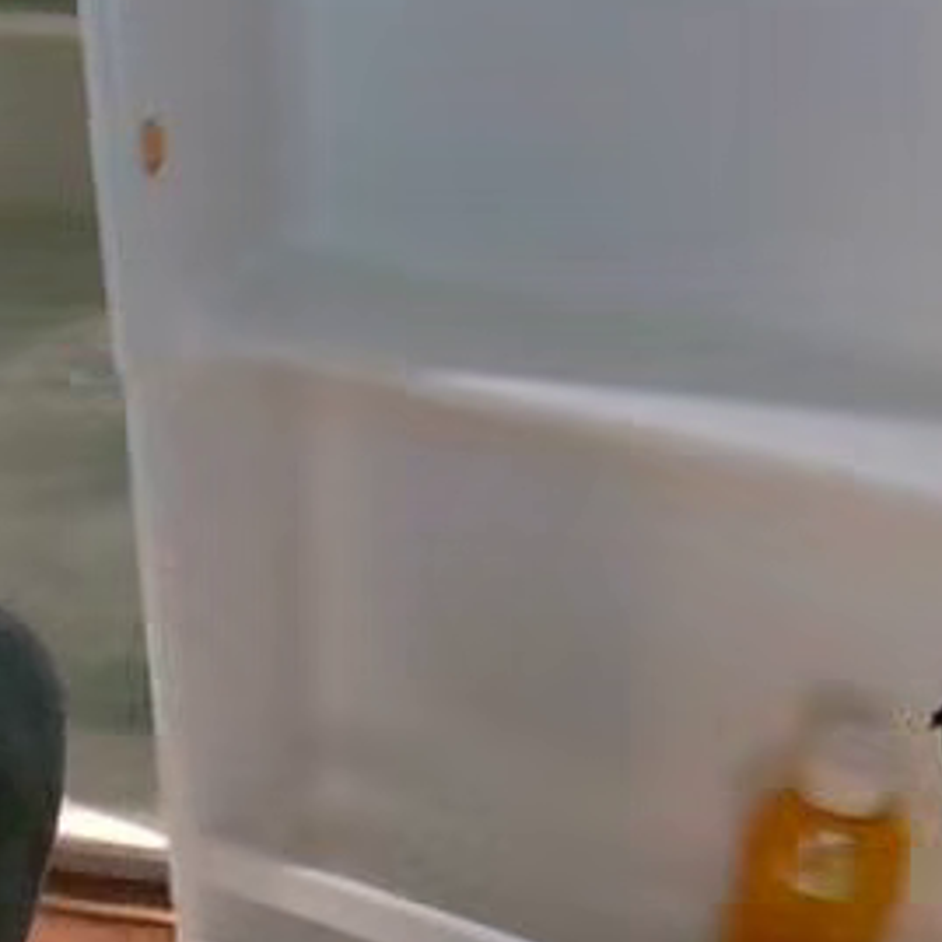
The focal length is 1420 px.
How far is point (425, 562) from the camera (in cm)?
47.0
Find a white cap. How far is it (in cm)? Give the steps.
Position in the image: (852, 772)
Edges: (801, 756), (901, 775)
Span in pixels = √((901 - 801)² + (775 - 756)²) = 102 px
True span ≈ 3.1 cm
Depth = focal length · true span / span in pixels = 1420 · 3.1 / 102 = 43.2 cm
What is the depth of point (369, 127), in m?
0.414
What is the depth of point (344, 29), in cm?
40.0
